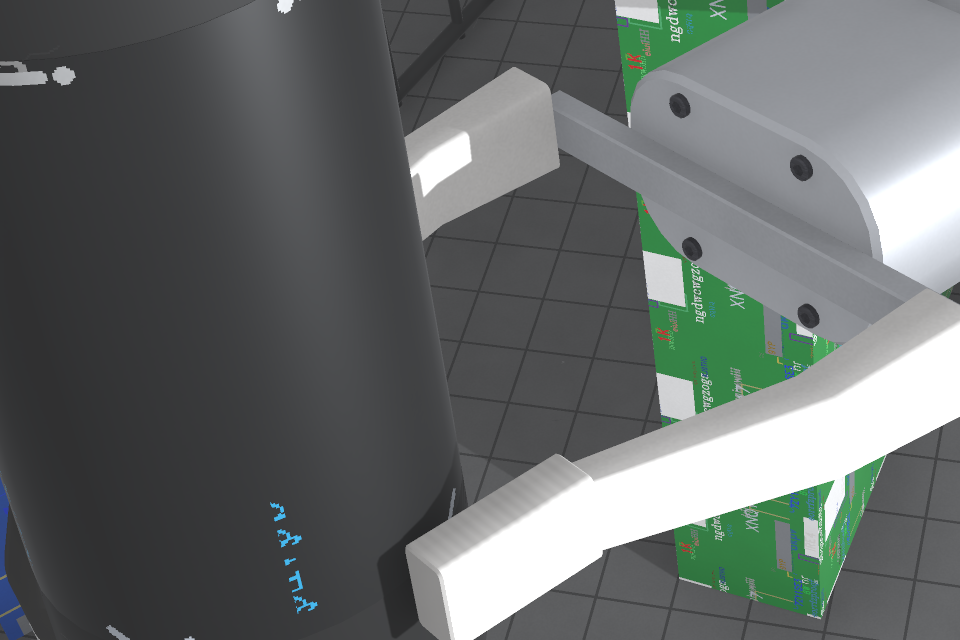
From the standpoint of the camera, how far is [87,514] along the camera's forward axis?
1.101ft

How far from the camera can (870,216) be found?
0.401m

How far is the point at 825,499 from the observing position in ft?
2.415

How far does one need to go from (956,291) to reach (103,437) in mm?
601

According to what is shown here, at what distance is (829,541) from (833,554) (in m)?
0.014

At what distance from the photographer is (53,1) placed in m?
0.279

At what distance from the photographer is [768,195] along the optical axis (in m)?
0.422

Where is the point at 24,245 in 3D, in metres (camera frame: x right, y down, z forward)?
(-0.063, -0.010, 0.304)

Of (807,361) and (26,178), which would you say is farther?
(807,361)

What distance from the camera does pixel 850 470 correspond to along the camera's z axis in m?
0.377

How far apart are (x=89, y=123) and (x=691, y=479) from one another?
0.417 ft

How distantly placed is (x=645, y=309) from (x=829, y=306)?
46.4 centimetres

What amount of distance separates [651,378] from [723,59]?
437 millimetres

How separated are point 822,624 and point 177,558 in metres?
0.476

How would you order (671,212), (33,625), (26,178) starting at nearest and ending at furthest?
(26,178) < (671,212) < (33,625)

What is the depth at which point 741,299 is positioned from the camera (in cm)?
66.4

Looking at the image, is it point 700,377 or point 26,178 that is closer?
point 26,178

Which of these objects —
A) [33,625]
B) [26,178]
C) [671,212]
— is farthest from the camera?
[33,625]

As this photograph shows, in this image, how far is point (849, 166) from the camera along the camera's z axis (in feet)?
1.316

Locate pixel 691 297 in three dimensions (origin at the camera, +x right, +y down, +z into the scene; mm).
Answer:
(65, -7, 673)

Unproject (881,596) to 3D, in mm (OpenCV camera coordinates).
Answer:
(144, 99, 781)

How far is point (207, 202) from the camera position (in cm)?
30.0
